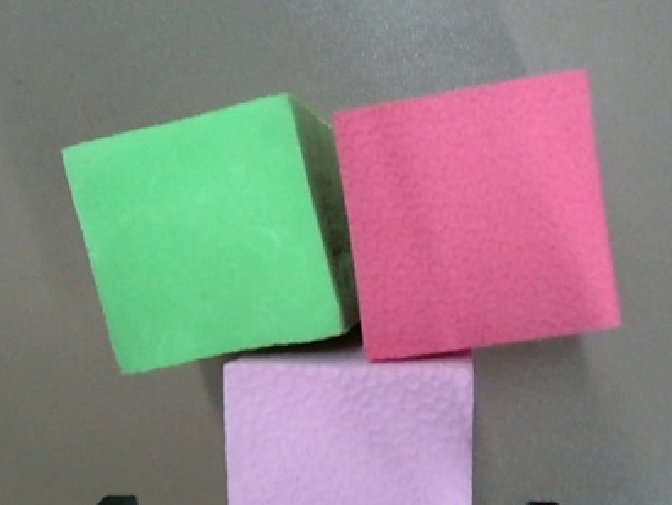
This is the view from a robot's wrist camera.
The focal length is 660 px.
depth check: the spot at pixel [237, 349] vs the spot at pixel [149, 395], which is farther the spot at pixel [149, 395]
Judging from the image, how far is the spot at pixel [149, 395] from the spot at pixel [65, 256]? about 5.7 cm
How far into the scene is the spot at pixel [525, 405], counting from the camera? about 20.6 cm
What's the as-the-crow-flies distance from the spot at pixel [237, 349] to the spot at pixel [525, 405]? about 9.9 cm
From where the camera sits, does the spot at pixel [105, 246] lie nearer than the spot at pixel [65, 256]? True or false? true
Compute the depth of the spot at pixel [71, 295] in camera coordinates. about 23.4 cm
